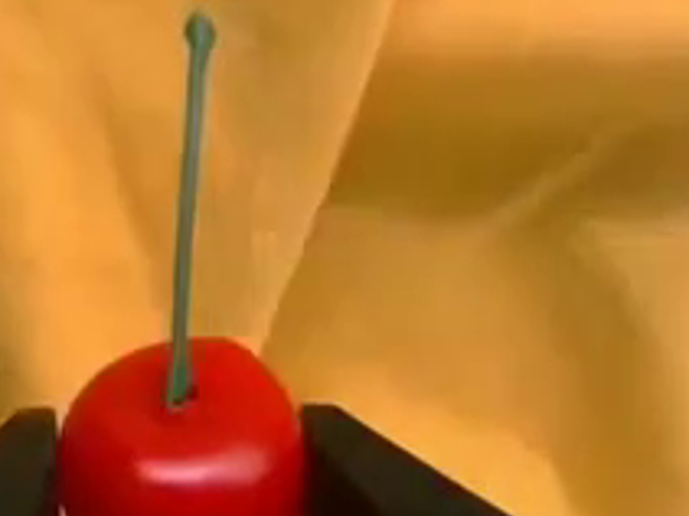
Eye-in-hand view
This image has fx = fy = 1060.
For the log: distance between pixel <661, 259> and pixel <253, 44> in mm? approx. 87 millimetres
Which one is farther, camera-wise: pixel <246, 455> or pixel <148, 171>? pixel <148, 171>
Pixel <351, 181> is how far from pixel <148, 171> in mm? approx. 41 millimetres
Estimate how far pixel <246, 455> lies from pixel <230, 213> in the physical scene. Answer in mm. approx. 90 millimetres
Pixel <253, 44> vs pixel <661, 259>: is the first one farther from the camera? no
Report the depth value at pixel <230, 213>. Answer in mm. approx. 180 millimetres
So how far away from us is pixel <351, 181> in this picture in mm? approx. 199 millimetres
